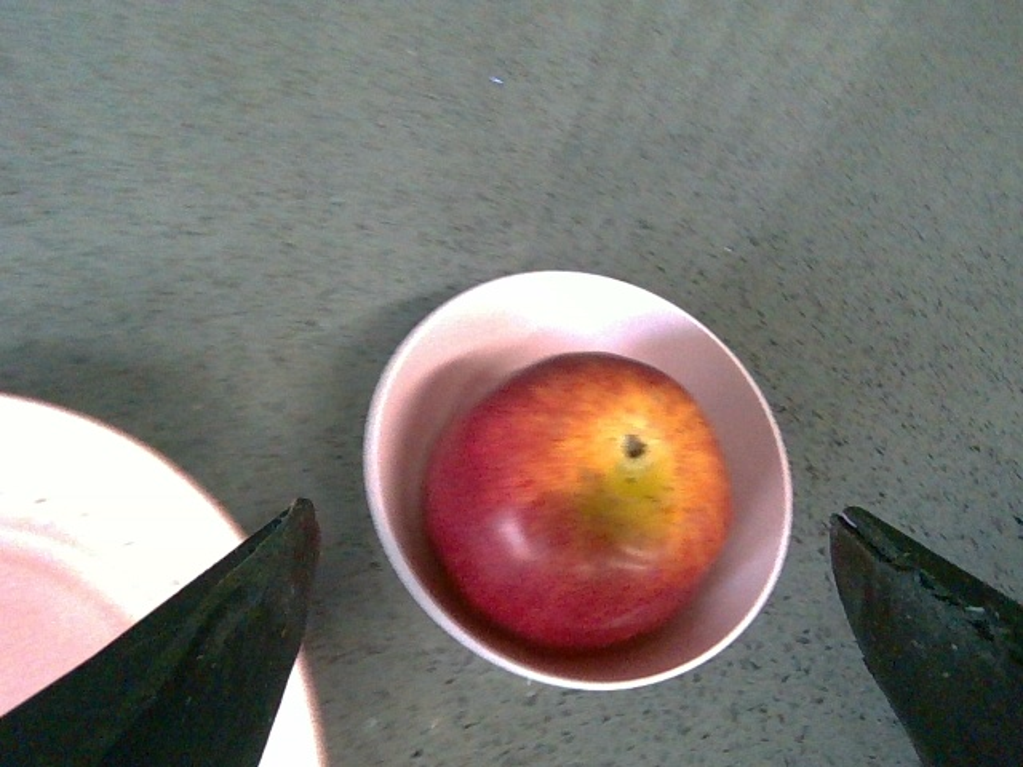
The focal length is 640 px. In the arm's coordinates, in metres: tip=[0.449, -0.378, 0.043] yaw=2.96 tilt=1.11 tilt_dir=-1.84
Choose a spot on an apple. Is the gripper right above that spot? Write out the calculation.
Apple: at (576, 497)
Where the gripper would land: (499, 613)
Error right in the picture ≈ 0.011 m
Error up in the picture ≈ 0.019 m
Picture right, in the arm's axes = (cos(yaw), sin(yaw)) = (cos(2.96), sin(2.96)) = (-0.984, 0.181)
Picture up, in the arm's axes = (-sin(yaw), cos(yaw)) = (-0.181, -0.984)
Move = error right · picture right + error up · picture up = 0.011 · (-0.984, 0.181) + 0.019 · (-0.181, -0.984) = (-0.014, -0.017) m
Target = tip + move = (0.449, -0.378) + (-0.014, -0.017) = (0.435, -0.395) m
Distance to move = √((-0.014)² + (-0.017)²) = 0.022 m
Lined up (within 0.02 m)? 0.022 ≥ 0.02, so no
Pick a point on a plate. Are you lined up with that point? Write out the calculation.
Plate: at (48, 518)
Where the gripper would land: (499, 613)
Error right in the picture ≈ -0.119 m
Error up in the picture ≈ 0.026 m
Picture right, in the arm's axes = (cos(yaw), sin(yaw)) = (cos(2.96), sin(2.96)) = (-0.984, 0.181)
Picture up, in the arm's axes = (-sin(yaw), cos(yaw)) = (-0.181, -0.984)
Move = error right · picture right + error up · picture up = -0.119 · (-0.984, 0.181) + 0.026 · (-0.181, -0.984) = (0.112, -0.047) m
Target = tip + move = (0.449, -0.378) + (0.112, -0.047) = (0.561, -0.425) m
Distance to move = √(0.112² + (-0.047)²) = 0.121 m
Lined up (within 0.02 m)? 0.121 ≥ 0.02, so no
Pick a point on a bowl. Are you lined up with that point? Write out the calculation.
Bowl: at (440, 376)
Where the gripper would land: (499, 613)
Error right in the picture ≈ -0.019 m
Error up in the picture ≈ 0.069 m
Picture right, in the arm's axes = (cos(yaw), sin(yaw)) = (cos(2.96), sin(2.96)) = (-0.984, 0.181)
Picture up, in the arm's axes = (-sin(yaw), cos(yaw)) = (-0.181, -0.984)
Move = error right · picture right + error up · picture up = -0.019 · (-0.984, 0.181) + 0.069 · (-0.181, -0.984) = (0.006, -0.071) m
Target = tip + move = (0.449, -0.378) + (0.006, -0.071) = (0.455, -0.449) m
Distance to move = √(0.006² + (-0.071)²) = 0.071 m
Lined up (within 0.02 m)? 0.071 ≥ 0.02, so no
